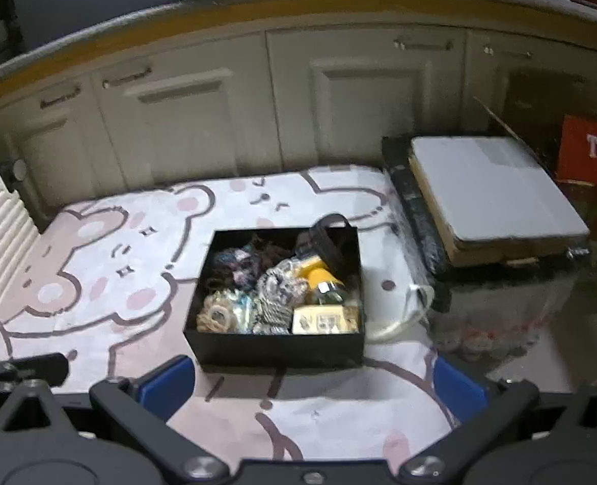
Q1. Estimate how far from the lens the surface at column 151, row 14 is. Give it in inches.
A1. 19.8 in.

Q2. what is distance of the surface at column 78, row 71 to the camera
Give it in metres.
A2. 0.581 m.

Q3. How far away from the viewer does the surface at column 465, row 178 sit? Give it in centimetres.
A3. 46.9 cm.

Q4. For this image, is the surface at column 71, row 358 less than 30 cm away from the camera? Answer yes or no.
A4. No.

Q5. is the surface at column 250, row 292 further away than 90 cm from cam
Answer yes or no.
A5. No.

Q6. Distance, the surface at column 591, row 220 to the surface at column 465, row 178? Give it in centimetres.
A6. 29.3 cm.

